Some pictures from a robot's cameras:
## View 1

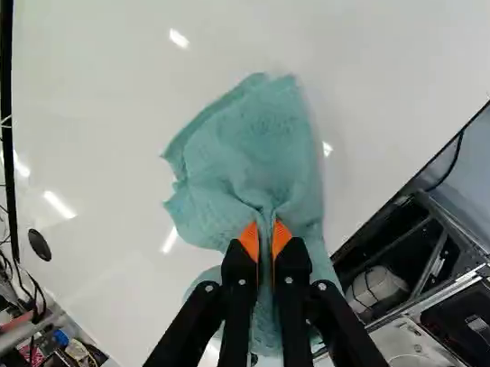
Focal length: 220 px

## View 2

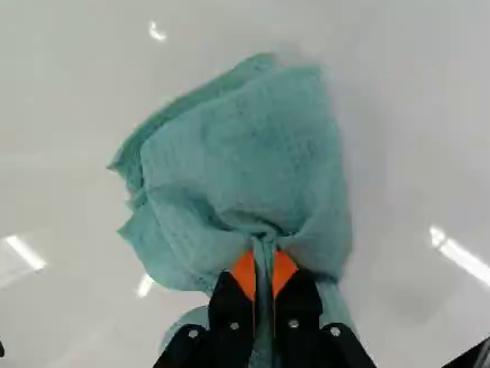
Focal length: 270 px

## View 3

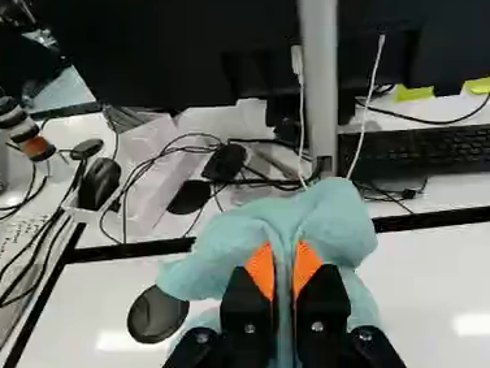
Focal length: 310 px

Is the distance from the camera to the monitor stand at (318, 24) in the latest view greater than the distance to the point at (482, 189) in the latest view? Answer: no
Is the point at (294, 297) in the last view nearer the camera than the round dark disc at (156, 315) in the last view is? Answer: yes
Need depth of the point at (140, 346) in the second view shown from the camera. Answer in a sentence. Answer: In camera coordinates, the point at (140, 346) in the second view shown has a depth of 309 millimeters.
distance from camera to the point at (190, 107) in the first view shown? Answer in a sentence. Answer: The point at (190, 107) in the first view shown lies at roughly 258 millimeters from the camera.
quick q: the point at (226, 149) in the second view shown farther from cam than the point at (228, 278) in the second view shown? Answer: yes
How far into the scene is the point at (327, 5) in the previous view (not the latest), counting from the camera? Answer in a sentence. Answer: Looking through the camera, the point at (327, 5) in the previous view (not the latest) is about 162 millimeters away.
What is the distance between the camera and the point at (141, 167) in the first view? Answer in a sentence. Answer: Judging by eye, the point at (141, 167) in the first view is 318 millimeters from the camera.
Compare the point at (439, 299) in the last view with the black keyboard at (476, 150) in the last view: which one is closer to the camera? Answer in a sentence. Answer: Of the black keyboard at (476, 150) in the last view and the point at (439, 299) in the last view, the one nearer the lens is the point at (439, 299) in the last view.
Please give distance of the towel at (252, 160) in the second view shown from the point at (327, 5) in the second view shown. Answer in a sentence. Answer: The segment joining the towel at (252, 160) in the second view shown and the point at (327, 5) in the second view shown has a length of 96 millimeters.
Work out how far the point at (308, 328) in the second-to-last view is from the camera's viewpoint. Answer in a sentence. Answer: Seen from the camera, the point at (308, 328) in the second-to-last view lies at a depth of 119 millimeters.
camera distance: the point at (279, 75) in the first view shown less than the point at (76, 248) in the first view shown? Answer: yes
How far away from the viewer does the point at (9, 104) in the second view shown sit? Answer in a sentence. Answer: Looking through the camera, the point at (9, 104) in the second view shown is about 299 millimeters away.
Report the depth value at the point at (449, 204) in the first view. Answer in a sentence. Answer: Along the camera's viewing axis, the point at (449, 204) in the first view is 768 millimeters out.
